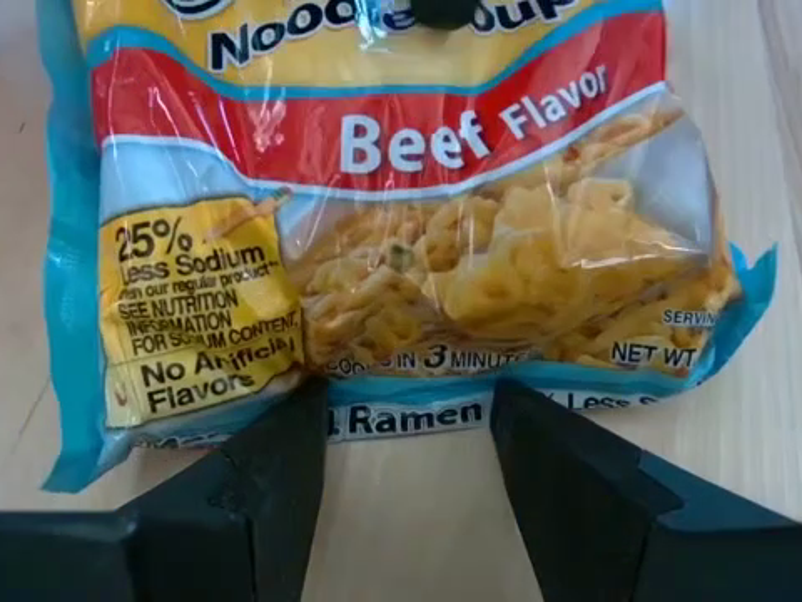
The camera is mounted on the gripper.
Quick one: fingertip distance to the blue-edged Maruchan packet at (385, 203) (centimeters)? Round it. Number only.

4

